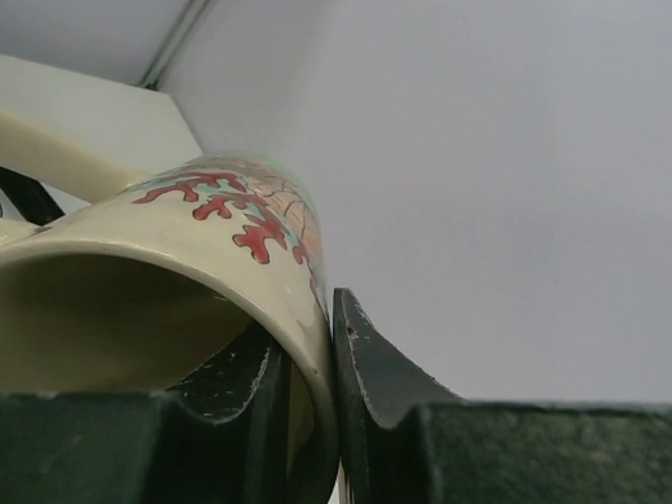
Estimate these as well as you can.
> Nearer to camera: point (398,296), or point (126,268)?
point (126,268)
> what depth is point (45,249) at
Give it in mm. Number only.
91
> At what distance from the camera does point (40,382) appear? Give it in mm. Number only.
131
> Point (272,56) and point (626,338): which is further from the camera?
point (272,56)
